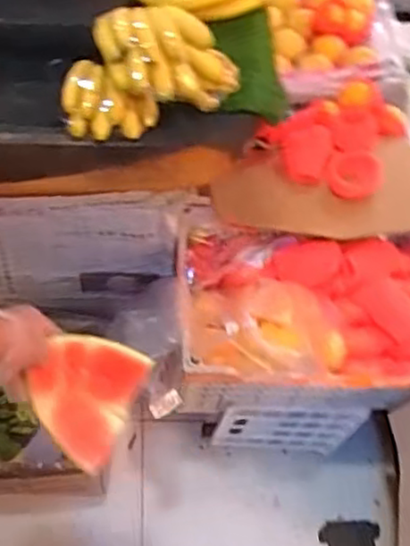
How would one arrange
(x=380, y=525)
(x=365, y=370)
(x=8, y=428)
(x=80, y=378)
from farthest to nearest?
(x=380, y=525) > (x=8, y=428) > (x=365, y=370) > (x=80, y=378)

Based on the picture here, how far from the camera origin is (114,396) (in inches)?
32.53

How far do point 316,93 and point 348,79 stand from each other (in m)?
0.076

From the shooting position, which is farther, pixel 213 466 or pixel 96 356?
pixel 213 466

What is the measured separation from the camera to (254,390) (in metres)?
1.252

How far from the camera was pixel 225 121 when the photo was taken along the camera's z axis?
0.975 m

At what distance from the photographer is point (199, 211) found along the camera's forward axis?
1.336m

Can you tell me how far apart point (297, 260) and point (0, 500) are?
81.2cm

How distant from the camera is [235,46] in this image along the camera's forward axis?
1058 mm

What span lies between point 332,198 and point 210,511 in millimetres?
722

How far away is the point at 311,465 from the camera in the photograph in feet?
5.153

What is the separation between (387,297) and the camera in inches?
52.15

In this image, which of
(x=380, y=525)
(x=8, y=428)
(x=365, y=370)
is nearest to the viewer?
(x=365, y=370)

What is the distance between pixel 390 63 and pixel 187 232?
0.638m

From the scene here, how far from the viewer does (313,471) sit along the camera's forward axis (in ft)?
5.133

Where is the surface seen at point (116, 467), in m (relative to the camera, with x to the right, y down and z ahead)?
(-0.199, 0.438, 1.532)

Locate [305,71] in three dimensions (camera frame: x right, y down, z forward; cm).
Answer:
(22.7, -45.4, 157.9)

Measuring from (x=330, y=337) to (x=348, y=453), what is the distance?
1.601 feet

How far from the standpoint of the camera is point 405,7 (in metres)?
2.357

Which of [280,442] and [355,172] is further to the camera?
[280,442]

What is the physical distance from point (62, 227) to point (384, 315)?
62.5cm

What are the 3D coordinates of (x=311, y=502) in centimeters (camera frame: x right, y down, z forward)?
(23.5, 51.0, 153.7)

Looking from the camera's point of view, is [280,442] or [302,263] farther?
[280,442]
